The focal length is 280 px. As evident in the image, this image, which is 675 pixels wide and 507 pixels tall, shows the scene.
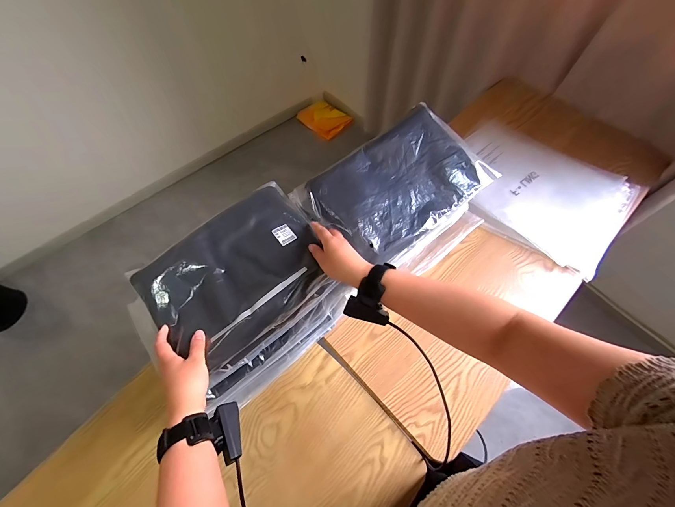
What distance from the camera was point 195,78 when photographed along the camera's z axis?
1.910 m

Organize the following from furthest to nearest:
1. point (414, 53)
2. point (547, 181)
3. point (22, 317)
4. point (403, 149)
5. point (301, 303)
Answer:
1. point (22, 317)
2. point (414, 53)
3. point (547, 181)
4. point (403, 149)
5. point (301, 303)

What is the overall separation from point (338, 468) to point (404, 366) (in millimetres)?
239

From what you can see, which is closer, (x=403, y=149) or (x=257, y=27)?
(x=403, y=149)

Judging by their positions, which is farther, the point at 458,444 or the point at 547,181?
the point at 547,181

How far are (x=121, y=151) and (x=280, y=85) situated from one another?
4.202 ft

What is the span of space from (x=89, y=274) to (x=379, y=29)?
2081 millimetres

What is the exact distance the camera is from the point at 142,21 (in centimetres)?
169.0

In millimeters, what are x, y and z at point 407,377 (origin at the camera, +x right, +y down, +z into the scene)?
(154, 274, 627)

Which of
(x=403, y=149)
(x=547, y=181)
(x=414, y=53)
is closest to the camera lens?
(x=403, y=149)

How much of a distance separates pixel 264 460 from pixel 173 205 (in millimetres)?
1937

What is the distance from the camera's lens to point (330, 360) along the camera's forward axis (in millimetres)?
651

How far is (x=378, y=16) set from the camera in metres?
1.325

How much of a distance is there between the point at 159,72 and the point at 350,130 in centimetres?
130.9

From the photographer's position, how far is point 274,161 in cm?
222.7

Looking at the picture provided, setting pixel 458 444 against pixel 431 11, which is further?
pixel 431 11

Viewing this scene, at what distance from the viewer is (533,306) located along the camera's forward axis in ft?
2.311

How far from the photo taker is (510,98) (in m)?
1.159

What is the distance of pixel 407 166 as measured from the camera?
57.3 cm

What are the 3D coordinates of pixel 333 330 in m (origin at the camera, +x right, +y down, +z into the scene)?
(-0.009, 0.180, 0.668)

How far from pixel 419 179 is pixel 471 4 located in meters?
0.883

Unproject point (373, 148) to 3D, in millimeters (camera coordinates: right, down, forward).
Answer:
(72, -210, 569)

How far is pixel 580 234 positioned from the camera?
0.843m
